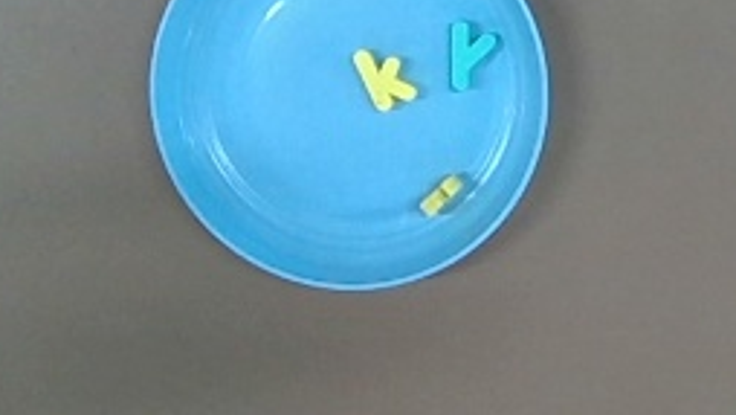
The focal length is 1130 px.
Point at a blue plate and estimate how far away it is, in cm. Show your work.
Position in the image: (311, 178)
Edge pixels: (152, 91), (546, 91)
Size in pixels = 546 − 152 = 394 px
Physical size ≈ 19.6 cm
Depth = focal length × physical size ÷ size in pixels = 1130 × 19.6 ÷ 394 = 56.2 cm
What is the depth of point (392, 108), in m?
0.571
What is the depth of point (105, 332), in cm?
59.4
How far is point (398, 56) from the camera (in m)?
0.570
